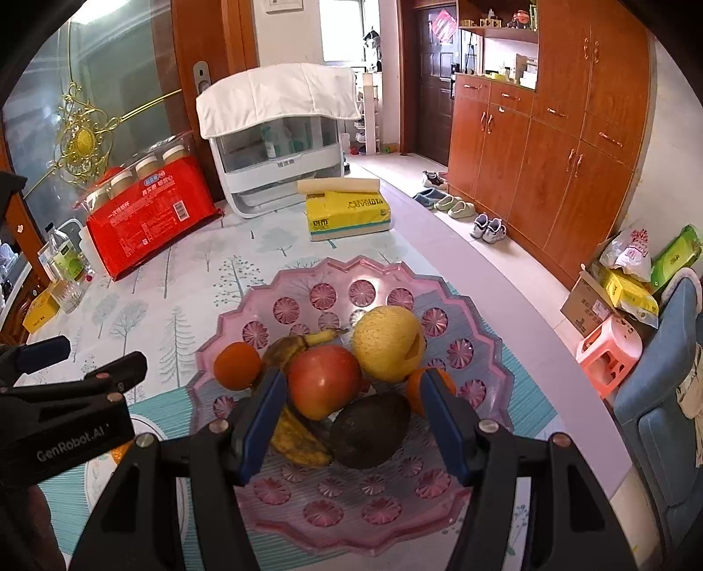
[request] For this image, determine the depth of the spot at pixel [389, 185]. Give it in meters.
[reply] approximately 0.571 meters
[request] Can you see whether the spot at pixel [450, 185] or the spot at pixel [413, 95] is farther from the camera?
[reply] the spot at pixel [413, 95]
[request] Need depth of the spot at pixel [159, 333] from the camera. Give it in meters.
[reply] approximately 0.324 meters
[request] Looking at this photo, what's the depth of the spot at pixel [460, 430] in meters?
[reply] approximately 0.073 meters
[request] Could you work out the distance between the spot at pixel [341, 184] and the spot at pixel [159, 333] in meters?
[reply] approximately 0.370 meters
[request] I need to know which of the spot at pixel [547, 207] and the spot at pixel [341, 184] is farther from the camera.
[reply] the spot at pixel [547, 207]
